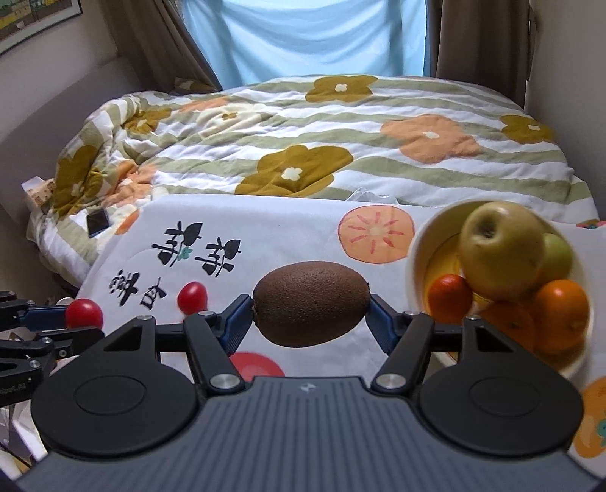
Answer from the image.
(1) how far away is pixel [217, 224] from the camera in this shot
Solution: 34.0 cm
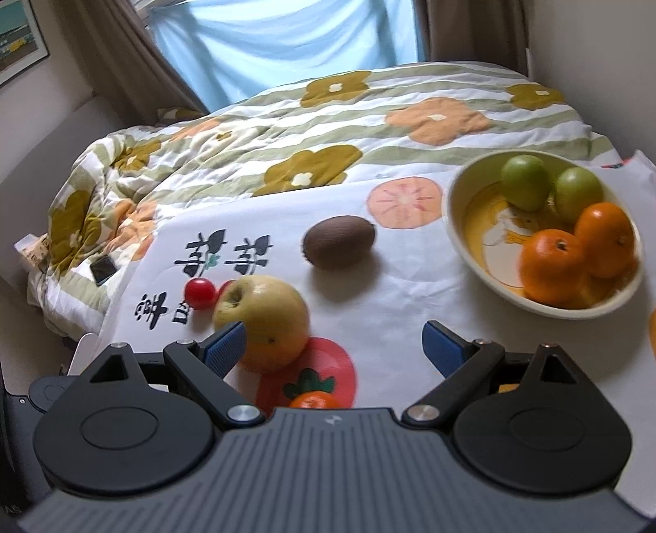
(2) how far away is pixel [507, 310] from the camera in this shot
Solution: 20.7 cm
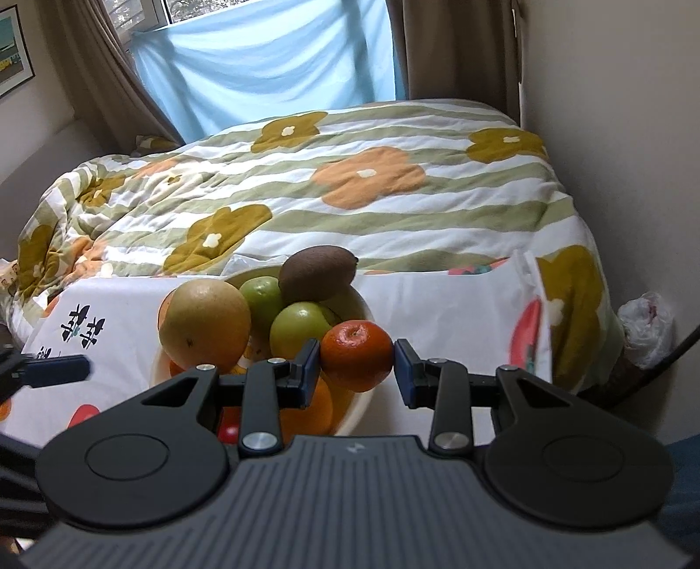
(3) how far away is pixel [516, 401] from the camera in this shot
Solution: 7.0 cm
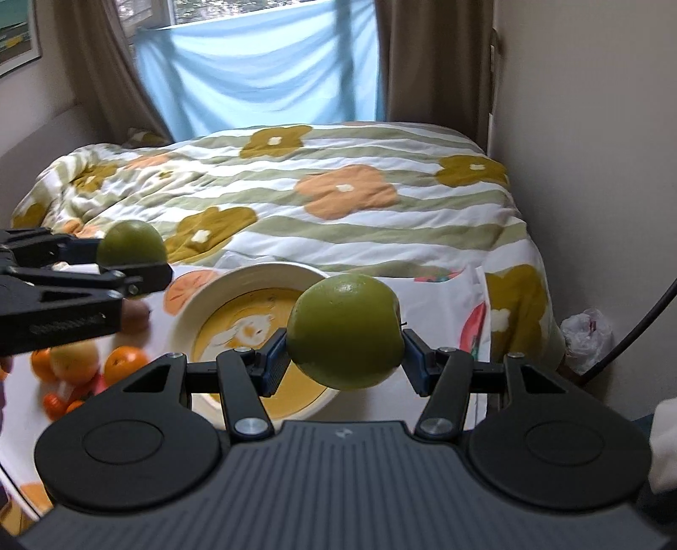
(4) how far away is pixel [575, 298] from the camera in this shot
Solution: 69.0 cm
